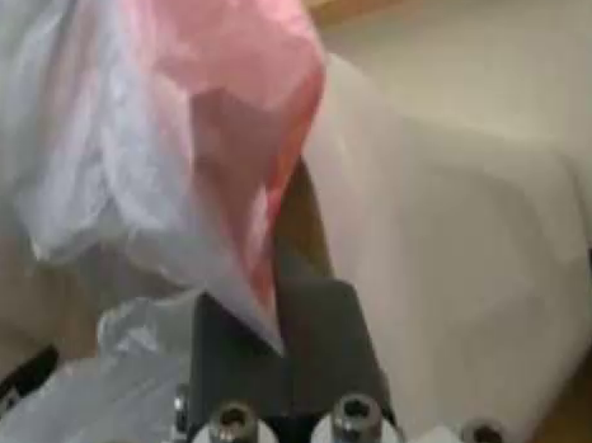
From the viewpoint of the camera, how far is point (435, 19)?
1.199ft

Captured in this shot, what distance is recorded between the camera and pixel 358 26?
38.7 cm

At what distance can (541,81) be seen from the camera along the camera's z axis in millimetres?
360

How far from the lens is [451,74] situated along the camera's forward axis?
380mm

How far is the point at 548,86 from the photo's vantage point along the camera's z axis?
360mm

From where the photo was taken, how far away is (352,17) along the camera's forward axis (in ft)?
1.233

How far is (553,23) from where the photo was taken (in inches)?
13.40
